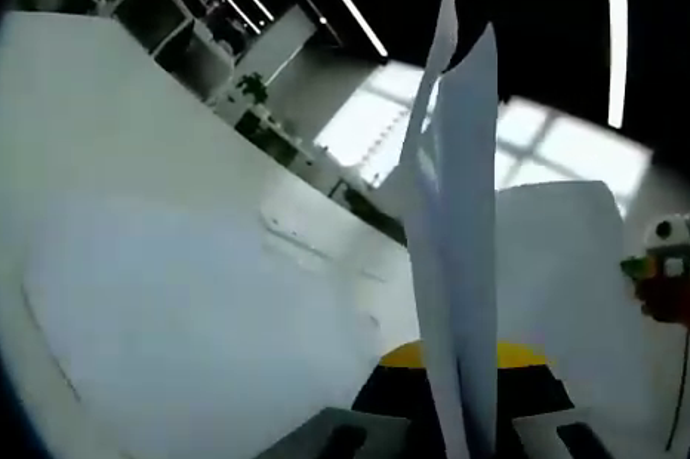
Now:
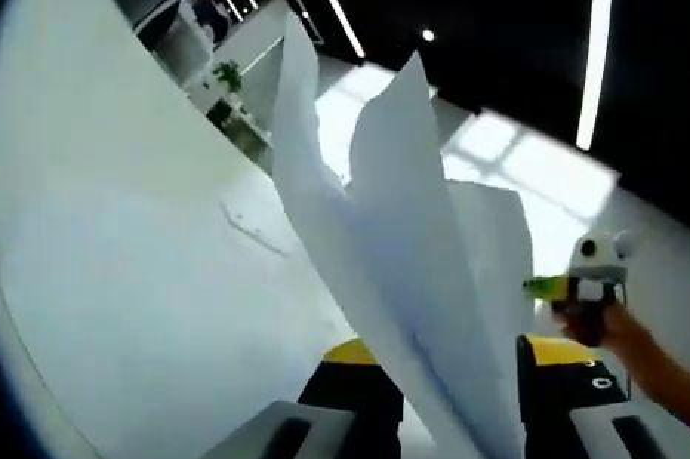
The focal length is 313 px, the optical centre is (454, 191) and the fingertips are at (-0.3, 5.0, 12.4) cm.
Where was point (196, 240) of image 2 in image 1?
[233, 249]
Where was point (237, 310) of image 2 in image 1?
[279, 316]
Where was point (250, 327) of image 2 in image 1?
[293, 334]
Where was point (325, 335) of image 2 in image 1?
[370, 337]
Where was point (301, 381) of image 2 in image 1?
[352, 387]
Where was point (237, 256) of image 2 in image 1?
[276, 263]
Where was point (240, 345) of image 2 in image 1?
[283, 353]
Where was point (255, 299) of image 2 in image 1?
[297, 305]
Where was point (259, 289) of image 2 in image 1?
[302, 294]
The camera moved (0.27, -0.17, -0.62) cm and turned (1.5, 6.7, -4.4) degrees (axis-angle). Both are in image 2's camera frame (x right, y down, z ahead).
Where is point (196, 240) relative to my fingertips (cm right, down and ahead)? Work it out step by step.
Same point in image 1: (233, 249)
Lens distortion: too large to triangulate
Depth ≈ 19.2 cm
Right of the camera ≈ -21.7 cm
Down from the camera ≈ 4.1 cm
From the fingertips = (right, down, depth) - fingertips = (-21.7, 4.1, 19.2) - (-0.3, 5.0, 12.4) = (-21.4, -0.9, 6.8) cm
Between the fingers? no
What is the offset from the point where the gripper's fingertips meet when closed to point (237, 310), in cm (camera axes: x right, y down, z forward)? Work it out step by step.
Same point in image 1: (279, 316)
Lens distortion: too large to triangulate
Depth ≈ 17.3 cm
Right of the camera ≈ -15.7 cm
Down from the camera ≈ 8.6 cm
From the fingertips = (right, down, depth) - fingertips = (-15.7, 8.6, 17.3) - (-0.3, 5.0, 12.4) = (-15.4, 3.6, 4.9) cm
Between the fingers? no
